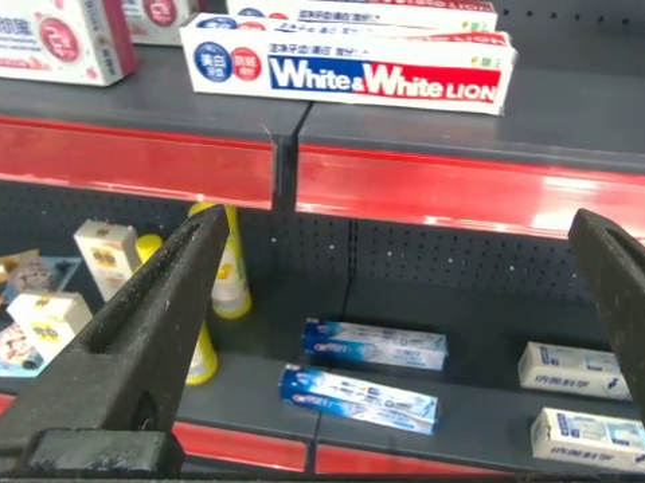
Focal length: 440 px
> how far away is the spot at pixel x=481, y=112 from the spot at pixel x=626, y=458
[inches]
About 18.0 in.
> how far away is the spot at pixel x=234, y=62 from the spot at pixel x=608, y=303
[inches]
About 10.7 in.
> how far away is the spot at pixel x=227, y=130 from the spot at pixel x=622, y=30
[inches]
About 17.1 in.
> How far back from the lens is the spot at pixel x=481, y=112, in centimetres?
About 28.4 cm.
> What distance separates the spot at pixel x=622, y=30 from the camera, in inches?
About 17.0 in.
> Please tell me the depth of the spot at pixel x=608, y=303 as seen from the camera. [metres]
About 0.103 m.
